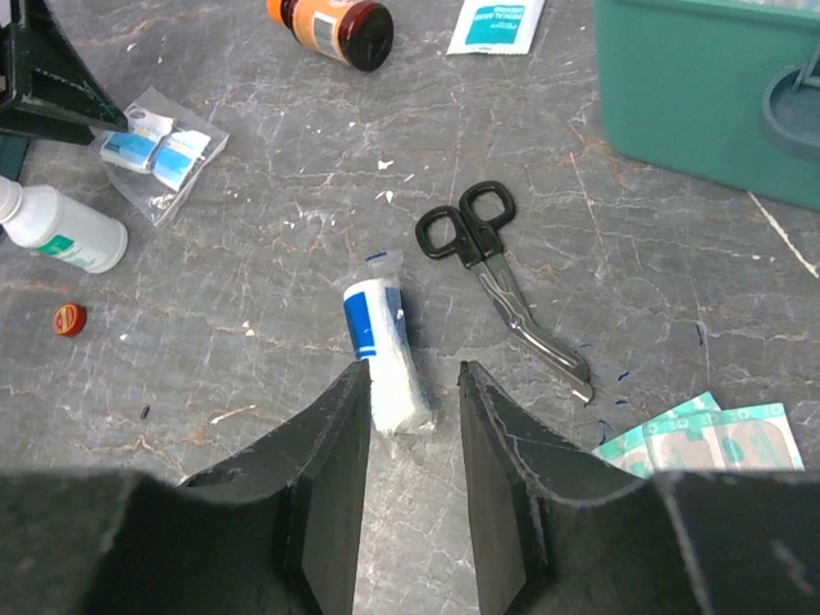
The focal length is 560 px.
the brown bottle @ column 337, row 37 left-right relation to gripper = left
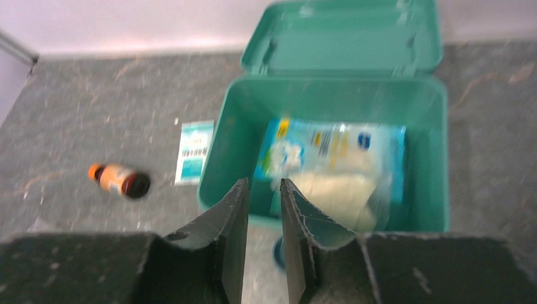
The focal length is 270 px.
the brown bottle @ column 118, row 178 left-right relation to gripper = left
